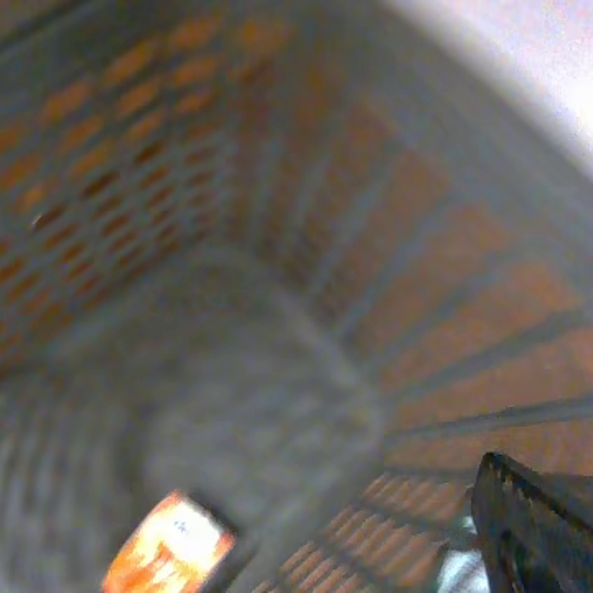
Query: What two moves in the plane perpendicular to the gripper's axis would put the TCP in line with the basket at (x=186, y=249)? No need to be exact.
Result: Shift 3 centimeters left and 9 centimeters down.
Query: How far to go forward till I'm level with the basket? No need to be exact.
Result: Roughly 35 centimeters.
